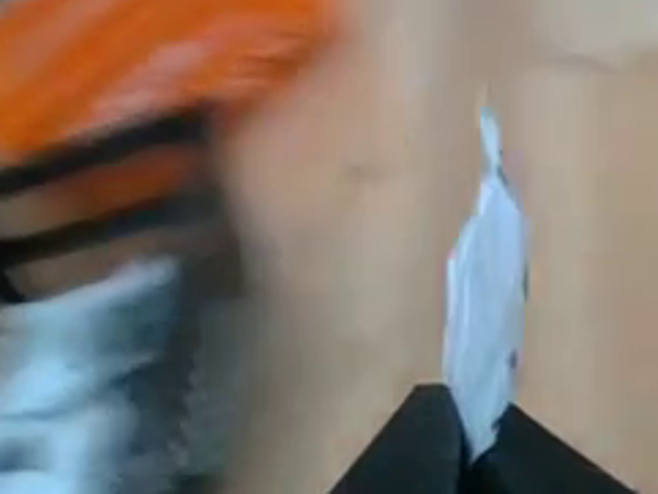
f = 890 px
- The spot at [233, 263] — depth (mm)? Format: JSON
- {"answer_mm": 243}
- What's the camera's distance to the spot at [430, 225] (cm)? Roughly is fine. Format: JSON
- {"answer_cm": 26}
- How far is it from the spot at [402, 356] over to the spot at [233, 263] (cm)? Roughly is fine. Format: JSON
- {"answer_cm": 5}
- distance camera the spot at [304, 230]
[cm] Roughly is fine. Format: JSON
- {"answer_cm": 28}
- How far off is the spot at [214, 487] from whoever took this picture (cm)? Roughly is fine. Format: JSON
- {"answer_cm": 22}
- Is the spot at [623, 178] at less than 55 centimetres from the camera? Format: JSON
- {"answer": true}
